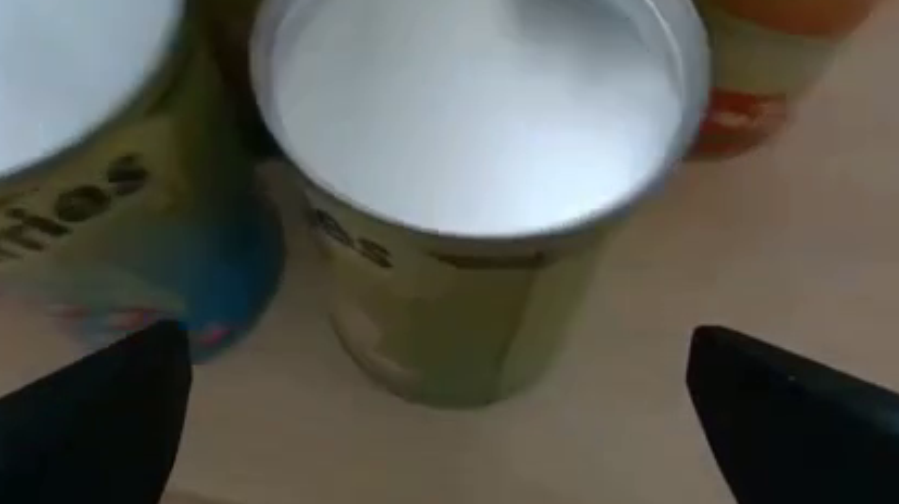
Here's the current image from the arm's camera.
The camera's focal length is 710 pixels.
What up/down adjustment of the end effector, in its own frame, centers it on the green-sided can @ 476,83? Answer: Move the gripper 0.04 m up.
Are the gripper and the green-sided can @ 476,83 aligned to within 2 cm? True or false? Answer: False.
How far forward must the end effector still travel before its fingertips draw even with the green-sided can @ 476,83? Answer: The green-sided can @ 476,83 is 0.01 m ahead.
